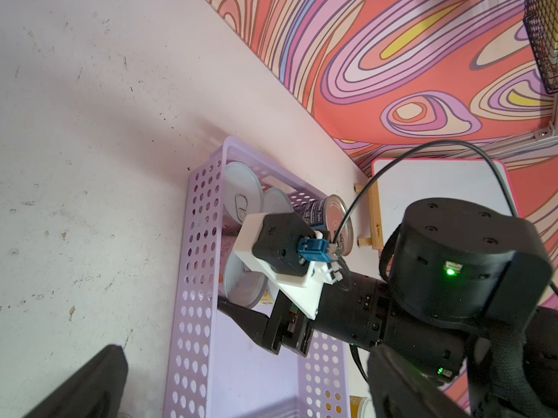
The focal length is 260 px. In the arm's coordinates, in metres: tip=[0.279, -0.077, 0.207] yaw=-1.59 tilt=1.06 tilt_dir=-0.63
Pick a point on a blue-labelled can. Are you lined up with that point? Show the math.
Blue-labelled can: at (316, 214)
Where the gripper would land if lowered vertically: (87, 330)
Offset right in the image ≈ 0.234 m
Offset up in the image ≈ 0.132 m
Image right, in the arm's axes = (cos(yaw), sin(yaw)) = (cos(-1.59), sin(-1.59)) = (-0.019, -1.000)
Image up, in the arm's axes = (-sin(yaw), cos(yaw)) = (1.000, -0.019)
Move = offset right × image right + offset up × image up = 0.234 × (-0.019, -1.000) + 0.132 × (1.000, -0.019) = (0.128, -0.237) m
New position = tip + move = (0.279, -0.077) + (0.128, -0.237) = (0.407, -0.314) m
Distance to move = √(0.128² + (-0.237)²) = 0.269 m
Lined up (within 0.02 m)? 0.269 ≥ 0.02, so no
